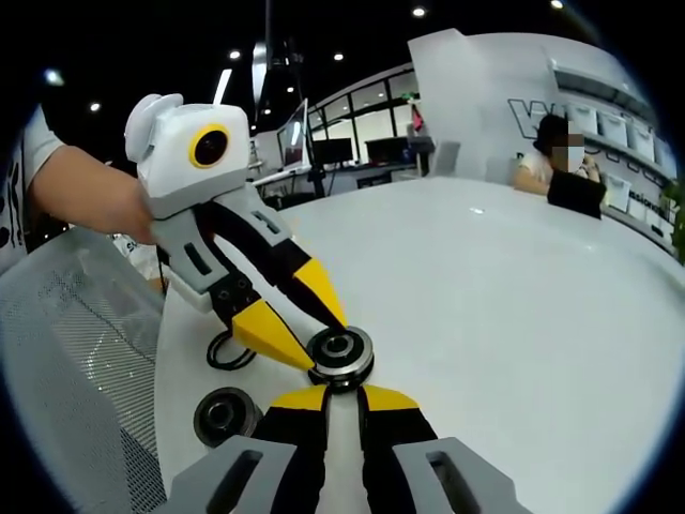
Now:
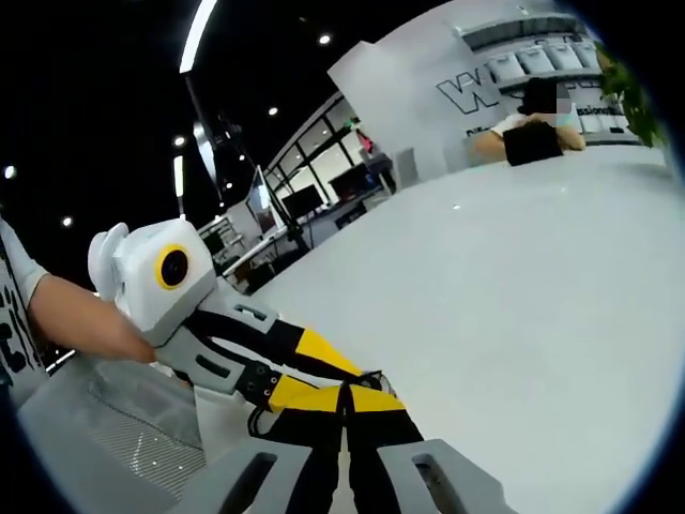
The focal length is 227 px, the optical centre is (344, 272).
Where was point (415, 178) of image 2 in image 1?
[451, 171]
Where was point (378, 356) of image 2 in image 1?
[371, 321]
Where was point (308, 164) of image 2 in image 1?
[352, 118]
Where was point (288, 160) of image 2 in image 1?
[334, 107]
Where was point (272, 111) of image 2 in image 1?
[337, 57]
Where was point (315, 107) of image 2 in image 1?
[381, 69]
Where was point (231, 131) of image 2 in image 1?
[292, 59]
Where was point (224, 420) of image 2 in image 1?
[186, 335]
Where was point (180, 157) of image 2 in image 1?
[229, 70]
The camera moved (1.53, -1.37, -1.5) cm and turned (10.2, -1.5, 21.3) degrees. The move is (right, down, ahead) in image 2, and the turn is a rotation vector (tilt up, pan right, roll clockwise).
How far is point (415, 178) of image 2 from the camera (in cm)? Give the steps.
In image 1: (451, 171)
Lens distortion: too large to triangulate
Depth by eye ≈ 178.0 cm
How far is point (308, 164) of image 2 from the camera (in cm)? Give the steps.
In image 1: (352, 118)
Lens distortion: too large to triangulate
Depth by eye ≈ 366.8 cm
